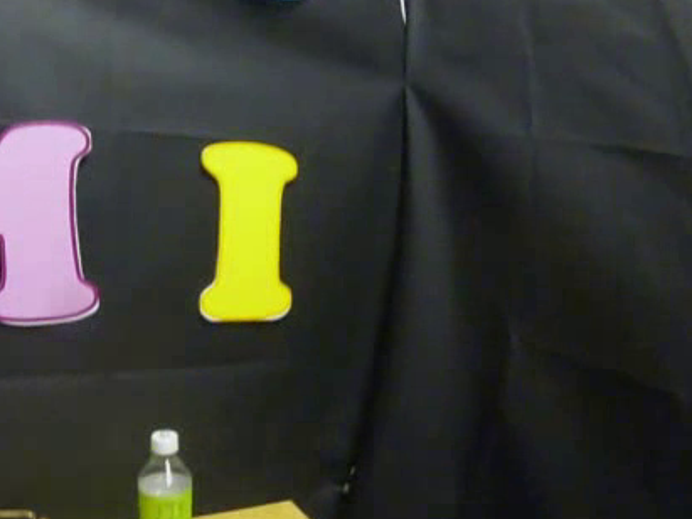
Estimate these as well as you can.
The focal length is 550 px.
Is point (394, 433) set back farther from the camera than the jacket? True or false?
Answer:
no jacket visible
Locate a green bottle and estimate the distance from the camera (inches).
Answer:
(165, 511), 19.7 in
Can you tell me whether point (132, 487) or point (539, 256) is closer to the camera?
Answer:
point (132, 487)
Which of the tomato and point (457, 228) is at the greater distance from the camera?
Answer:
can't see any tomato
